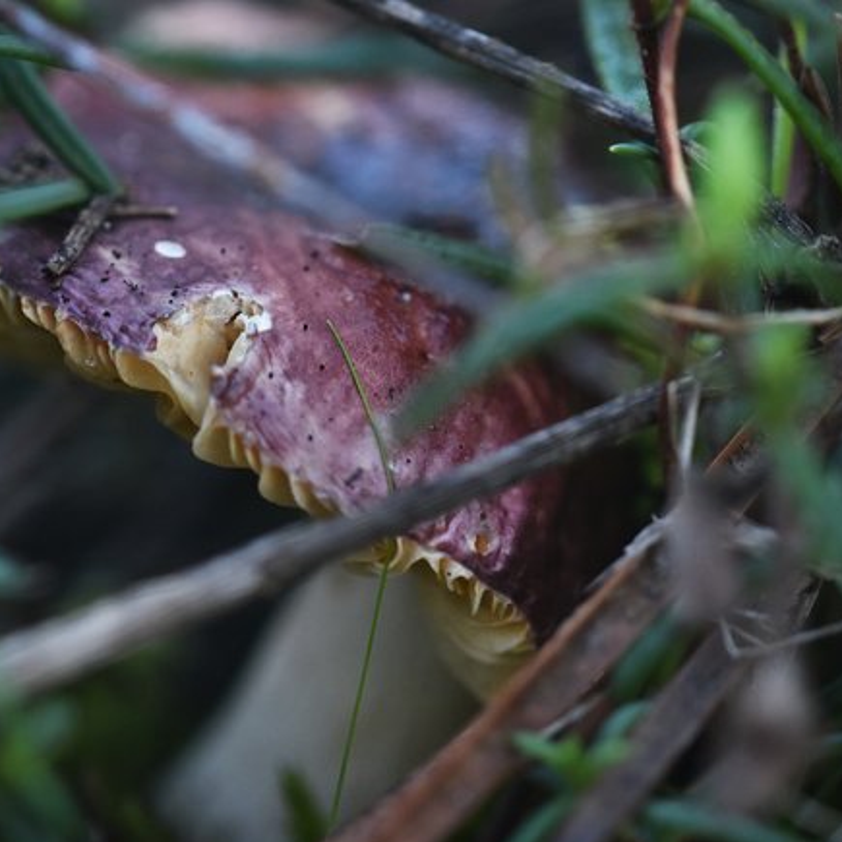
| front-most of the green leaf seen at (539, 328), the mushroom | green leaf |
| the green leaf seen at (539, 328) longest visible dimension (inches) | 1.0 |
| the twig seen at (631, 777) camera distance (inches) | 6.8 |
